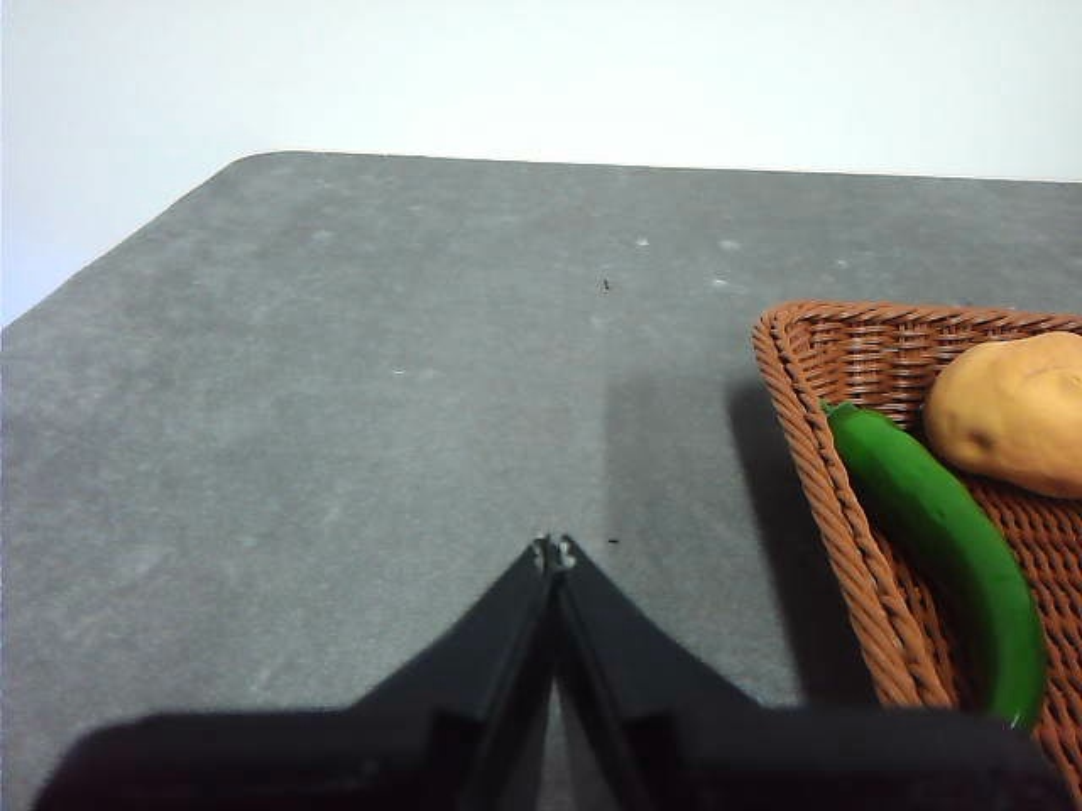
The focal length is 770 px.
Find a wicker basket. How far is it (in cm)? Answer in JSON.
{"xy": [814, 423], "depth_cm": 27.1}
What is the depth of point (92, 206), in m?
0.76
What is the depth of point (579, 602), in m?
0.10
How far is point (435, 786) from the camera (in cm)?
5.4
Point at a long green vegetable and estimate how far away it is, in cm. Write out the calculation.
Position in the image: (939, 543)
Endpoints: (917, 572), (1000, 529)
Apparent size = sqrt((1000 - 917)^2 + (572 - 529)^2) = 93 px
Real size ≈ 3.1 cm
Depth = focal length * real size / apparent size = 770 * 3.1 / 93 = 25.7 cm
